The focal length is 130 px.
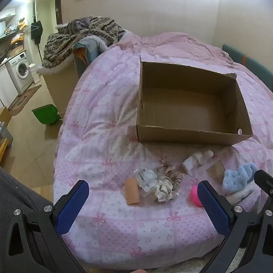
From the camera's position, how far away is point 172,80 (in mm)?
334

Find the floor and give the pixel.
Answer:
(29, 134)

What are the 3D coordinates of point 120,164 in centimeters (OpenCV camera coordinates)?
(-3.4, 6.0, 26.8)

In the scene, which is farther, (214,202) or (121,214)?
(121,214)

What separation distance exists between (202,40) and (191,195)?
2015 millimetres

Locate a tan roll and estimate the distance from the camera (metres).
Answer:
(132, 192), 0.219 metres

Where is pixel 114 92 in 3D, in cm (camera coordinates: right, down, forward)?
(-7.7, -15.7, 43.4)

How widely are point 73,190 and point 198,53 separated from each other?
4.672ft

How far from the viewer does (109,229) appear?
0.566 feet

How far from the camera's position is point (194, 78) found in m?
0.31

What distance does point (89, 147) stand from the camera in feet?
0.97

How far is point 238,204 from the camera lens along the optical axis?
0.565 ft

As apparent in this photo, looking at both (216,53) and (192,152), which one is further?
(216,53)

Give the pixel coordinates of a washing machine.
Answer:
(21, 70)

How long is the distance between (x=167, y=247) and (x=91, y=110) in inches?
15.54

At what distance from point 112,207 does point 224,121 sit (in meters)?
0.38

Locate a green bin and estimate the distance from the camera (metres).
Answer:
[45, 114], 0.926 metres

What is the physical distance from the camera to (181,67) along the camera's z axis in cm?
28.4

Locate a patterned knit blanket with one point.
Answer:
(85, 34)

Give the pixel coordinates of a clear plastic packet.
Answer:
(147, 178)

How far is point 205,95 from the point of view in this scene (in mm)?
364

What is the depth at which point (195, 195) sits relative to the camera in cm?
20.3

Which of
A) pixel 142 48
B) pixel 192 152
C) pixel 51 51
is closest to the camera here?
pixel 192 152
